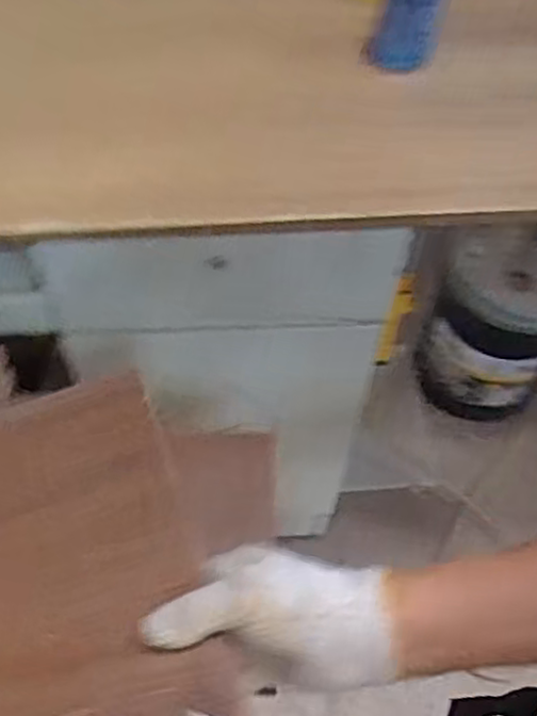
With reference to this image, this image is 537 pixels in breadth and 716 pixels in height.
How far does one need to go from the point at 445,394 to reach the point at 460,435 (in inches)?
3.60

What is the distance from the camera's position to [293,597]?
41.9 cm

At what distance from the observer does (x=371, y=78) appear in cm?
97.9

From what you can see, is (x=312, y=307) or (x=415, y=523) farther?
(x=415, y=523)

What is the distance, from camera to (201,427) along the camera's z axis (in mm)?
1139

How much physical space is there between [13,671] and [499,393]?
136.5 cm

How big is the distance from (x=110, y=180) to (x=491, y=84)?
41.9 cm

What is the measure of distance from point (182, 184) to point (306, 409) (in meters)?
0.438

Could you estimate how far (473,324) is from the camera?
1.497m

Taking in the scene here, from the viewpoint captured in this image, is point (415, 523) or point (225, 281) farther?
point (415, 523)

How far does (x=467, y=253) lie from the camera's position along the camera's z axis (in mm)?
1446

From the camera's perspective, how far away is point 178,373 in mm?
1046

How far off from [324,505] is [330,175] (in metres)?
0.848

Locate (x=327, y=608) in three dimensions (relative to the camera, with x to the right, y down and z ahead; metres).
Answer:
(0.034, 0.142, 0.417)

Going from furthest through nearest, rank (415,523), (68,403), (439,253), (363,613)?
(415,523) → (439,253) → (68,403) → (363,613)

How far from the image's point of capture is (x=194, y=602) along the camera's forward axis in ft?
1.385

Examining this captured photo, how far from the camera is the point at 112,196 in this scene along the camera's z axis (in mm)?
847

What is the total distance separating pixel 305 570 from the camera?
17.24 inches

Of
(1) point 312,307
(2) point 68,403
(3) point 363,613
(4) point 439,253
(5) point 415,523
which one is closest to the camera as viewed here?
(3) point 363,613

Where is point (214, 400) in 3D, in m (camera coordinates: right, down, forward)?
(-0.078, 0.064, 1.101)

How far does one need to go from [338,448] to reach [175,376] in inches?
23.64

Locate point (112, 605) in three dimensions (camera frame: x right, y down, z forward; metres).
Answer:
(-0.097, 0.154, 0.448)

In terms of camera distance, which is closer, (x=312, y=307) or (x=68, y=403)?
(x=68, y=403)
